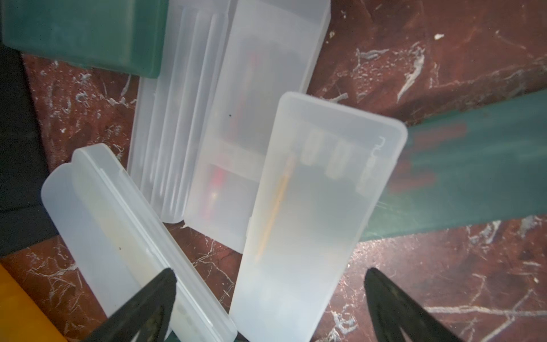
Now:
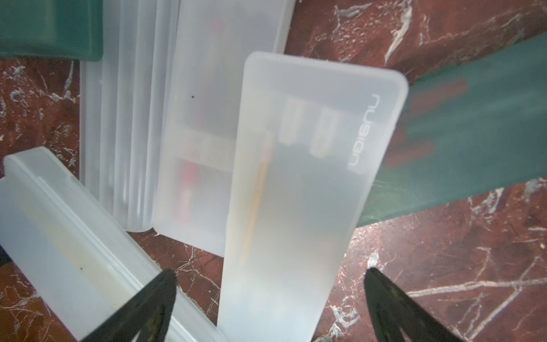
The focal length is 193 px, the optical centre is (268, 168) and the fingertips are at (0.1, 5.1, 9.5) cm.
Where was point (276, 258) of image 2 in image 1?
[288, 259]
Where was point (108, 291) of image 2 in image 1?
[139, 272]
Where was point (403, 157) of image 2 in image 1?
[407, 184]
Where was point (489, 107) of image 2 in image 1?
[486, 150]
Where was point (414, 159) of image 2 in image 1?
[416, 187]
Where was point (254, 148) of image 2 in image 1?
[279, 165]
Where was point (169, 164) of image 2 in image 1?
[203, 168]
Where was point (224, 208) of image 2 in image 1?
[246, 210]
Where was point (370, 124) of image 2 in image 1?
[376, 158]
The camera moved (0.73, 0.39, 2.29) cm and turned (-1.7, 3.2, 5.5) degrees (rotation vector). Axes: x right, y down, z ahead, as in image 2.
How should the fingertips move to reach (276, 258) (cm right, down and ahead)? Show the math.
Match in image 1: (288, 259)
Lens distortion: small
Without the rotation = (288, 259) rotated by (1.7, -3.2, -5.5) degrees = (285, 250)
Shift in x = 285 - 276 = 9 px, too small to triangulate
Depth ≈ 12.0 cm
Right of the camera ≈ 0.5 cm
Down from the camera ≈ 5.2 cm
Offset = (right, down, depth) - fingertips = (0.5, 5.2, 12.0) - (0.1, 5.1, 9.5) = (0.4, 0.1, 2.5) cm
Would closing now pinch that exact spot? no
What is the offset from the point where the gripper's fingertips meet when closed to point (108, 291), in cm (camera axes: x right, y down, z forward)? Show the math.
Match in image 1: (139, 272)
Lens distortion: small
Without the rotation = (139, 272) rotated by (1.7, -3.2, -5.5) degrees = (136, 281)
Shift in x = 136 - 108 = 28 px
Pixels from centre = 136 - 268 = -132 px
Depth = (focal length × move right - pixels from centre × move ahead) / shift = (193 × 0.73 - (-132) × 2.29) / 28 = (140.89 - (-302.28)) / 28 = 443.17 / 28 = 15.8 cm
Right of the camera ≈ -13.2 cm
Down from the camera ≈ 9.5 cm
Offset = (right, down, depth) - fingertips = (-13.2, 9.5, 15.8) - (0.1, 5.1, 9.5) = (-13.3, 4.4, 6.3) cm
Would closing now pinch that exact spot? no
